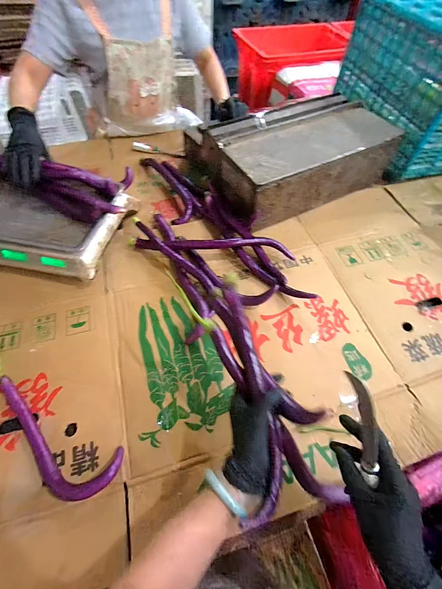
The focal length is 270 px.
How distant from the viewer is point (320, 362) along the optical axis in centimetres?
55.8

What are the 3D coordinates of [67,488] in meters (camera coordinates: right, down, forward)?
(-0.237, 0.298, 0.417)

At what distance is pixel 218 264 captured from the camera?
0.673 m

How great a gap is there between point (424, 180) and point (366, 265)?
51.2 centimetres

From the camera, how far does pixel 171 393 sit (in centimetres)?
51.7

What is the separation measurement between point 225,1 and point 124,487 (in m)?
2.868

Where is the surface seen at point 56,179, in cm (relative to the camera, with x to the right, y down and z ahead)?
(-38.4, -26.9, 63.4)

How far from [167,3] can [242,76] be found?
2.919 feet

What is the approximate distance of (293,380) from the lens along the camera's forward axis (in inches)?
20.99

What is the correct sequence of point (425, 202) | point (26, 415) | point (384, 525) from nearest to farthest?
point (384, 525)
point (26, 415)
point (425, 202)

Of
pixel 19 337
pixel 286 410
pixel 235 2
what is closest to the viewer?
pixel 286 410

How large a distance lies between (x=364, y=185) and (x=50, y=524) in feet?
3.578

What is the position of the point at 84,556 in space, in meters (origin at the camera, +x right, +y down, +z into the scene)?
(-0.201, 0.387, 0.401)

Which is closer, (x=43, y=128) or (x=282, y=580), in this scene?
(x=282, y=580)

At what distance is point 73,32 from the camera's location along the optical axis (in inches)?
29.33

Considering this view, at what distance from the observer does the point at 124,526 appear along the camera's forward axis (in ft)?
1.362

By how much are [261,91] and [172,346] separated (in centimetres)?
158.4

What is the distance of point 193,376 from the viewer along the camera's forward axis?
0.531 meters

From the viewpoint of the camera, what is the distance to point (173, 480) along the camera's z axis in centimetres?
44.6

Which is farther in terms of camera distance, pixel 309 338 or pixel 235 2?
pixel 235 2

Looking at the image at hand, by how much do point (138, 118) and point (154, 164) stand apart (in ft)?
0.711

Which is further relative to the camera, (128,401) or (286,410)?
(128,401)

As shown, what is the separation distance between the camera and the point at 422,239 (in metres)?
0.745
